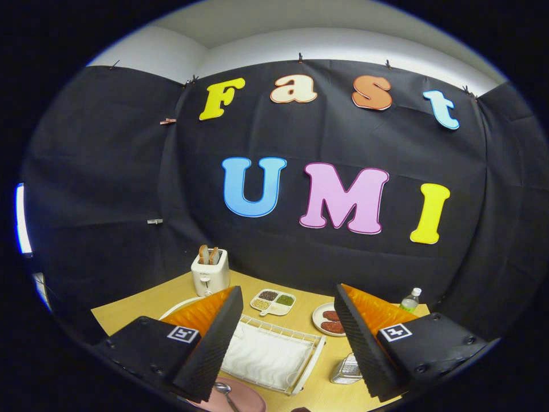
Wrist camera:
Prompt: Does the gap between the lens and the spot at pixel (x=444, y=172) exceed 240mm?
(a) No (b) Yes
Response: (b) Yes

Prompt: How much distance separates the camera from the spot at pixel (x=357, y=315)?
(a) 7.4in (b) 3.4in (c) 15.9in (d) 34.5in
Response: (b) 3.4in

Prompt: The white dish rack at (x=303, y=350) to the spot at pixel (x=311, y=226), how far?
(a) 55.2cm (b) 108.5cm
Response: (a) 55.2cm

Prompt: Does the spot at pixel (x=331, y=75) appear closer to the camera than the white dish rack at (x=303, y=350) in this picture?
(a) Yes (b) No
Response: (b) No

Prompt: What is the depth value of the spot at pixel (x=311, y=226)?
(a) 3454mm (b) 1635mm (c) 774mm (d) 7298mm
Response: (c) 774mm

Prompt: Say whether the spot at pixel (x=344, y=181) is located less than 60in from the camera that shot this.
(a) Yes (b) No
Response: (a) Yes

